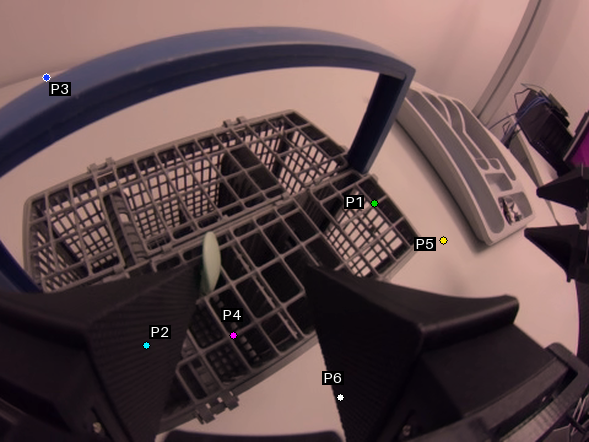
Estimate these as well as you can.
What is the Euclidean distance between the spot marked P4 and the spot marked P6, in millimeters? Around 55 mm
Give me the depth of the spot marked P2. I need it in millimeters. Around 59 mm
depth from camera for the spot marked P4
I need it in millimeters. Around 113 mm
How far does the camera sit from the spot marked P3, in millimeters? Around 336 mm
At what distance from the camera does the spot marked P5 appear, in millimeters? Around 360 mm
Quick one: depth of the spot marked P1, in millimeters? Around 181 mm
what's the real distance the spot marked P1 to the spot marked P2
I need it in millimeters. Around 158 mm
